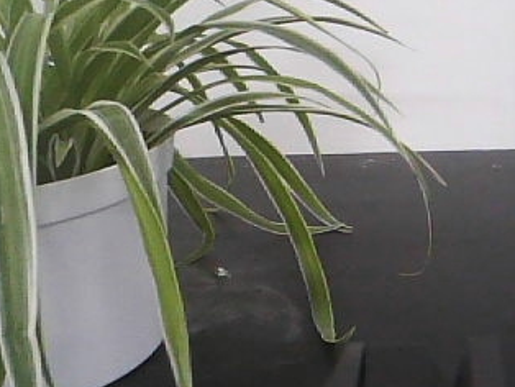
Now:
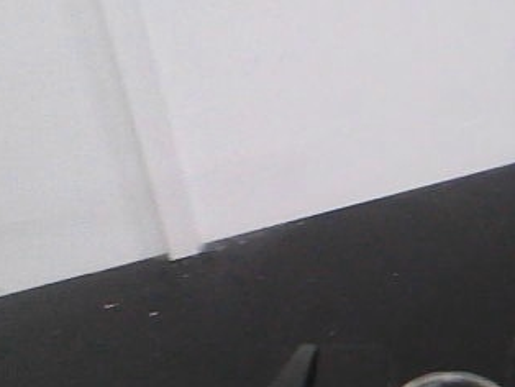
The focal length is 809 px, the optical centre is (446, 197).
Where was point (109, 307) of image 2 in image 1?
[492, 167]
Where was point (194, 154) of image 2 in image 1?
out of view
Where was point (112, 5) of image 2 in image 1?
out of view
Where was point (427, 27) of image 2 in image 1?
out of view
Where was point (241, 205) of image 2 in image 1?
out of view
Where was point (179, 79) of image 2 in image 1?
out of view
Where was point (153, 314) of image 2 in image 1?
out of view
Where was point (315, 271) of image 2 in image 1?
out of view
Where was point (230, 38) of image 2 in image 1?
out of view
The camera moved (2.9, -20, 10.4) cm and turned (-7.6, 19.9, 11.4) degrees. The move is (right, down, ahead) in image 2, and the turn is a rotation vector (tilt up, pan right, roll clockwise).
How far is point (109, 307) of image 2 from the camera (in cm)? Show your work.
Match in image 1: (492, 167)
Lens distortion: small
With the camera's turn undone = (492, 167) rotated by (7.6, -19.9, -11.4) degrees = (185, 74)
Shift in y = 74 - 307 = -233 px
Pixels from centre = 74 - 197 = -123 px
Depth = (focal length * move down - pixels from centre * move ahead) / shift = (809 * (-20) - (-123) * 10.4) / (-233) = (-16180 - (-1279.2)) / (-233) = -14900.8 / (-233) = 64.0 cm
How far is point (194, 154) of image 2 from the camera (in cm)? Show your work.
Match in image 1: out of view, so can't triangulate
Estimated depth ≈ 68.5 cm
